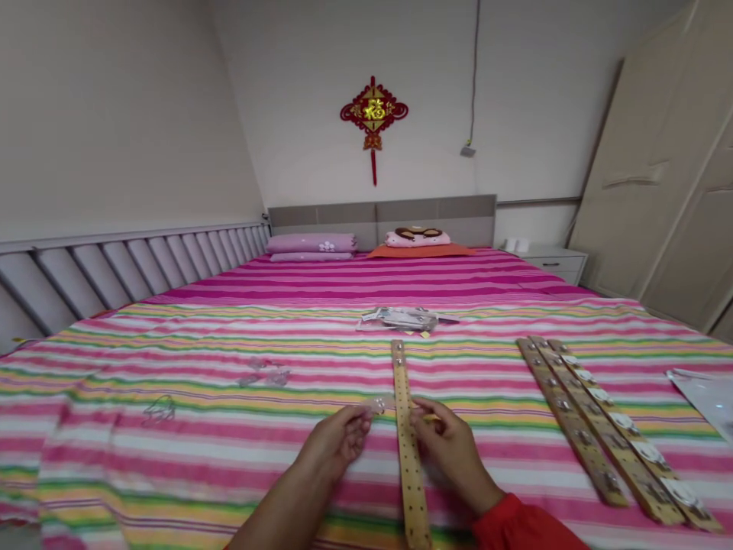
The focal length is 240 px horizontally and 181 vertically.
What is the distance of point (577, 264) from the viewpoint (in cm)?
213.6

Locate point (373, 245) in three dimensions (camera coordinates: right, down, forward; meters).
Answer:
(0.063, -0.357, 2.241)

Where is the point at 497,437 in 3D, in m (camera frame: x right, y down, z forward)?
(0.220, 0.361, 0.399)

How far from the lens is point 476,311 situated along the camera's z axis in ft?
2.828

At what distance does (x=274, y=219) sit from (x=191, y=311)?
1679 millimetres

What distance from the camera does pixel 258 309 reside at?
1.002 metres

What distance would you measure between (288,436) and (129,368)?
0.569m

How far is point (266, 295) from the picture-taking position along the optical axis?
3.945 feet

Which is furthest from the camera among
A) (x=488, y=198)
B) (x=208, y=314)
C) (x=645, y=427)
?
(x=488, y=198)

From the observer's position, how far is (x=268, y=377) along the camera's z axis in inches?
22.53

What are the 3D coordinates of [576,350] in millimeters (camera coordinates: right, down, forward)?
(531, 253, 609)

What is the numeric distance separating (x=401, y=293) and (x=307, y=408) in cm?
72.7

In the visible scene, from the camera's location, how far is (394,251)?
1.800m

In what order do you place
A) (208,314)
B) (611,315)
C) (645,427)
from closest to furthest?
(645,427), (611,315), (208,314)

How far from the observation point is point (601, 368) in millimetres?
547

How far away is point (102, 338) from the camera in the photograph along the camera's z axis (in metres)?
0.829

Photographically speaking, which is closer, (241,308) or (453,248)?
(241,308)

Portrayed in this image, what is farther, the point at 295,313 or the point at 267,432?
the point at 295,313

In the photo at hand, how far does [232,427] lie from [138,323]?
0.806 metres

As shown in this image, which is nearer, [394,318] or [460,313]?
[394,318]

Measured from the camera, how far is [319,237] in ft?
6.180

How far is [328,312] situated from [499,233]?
2.040 meters

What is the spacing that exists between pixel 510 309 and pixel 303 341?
2.422ft
